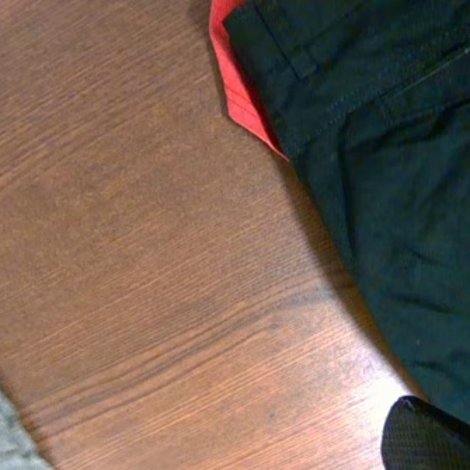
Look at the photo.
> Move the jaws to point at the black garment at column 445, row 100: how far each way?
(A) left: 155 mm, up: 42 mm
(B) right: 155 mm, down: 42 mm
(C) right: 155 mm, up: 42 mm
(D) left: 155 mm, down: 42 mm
C
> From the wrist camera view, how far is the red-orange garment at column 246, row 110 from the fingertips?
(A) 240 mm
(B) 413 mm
A
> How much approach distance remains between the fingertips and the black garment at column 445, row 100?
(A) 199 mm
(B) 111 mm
A
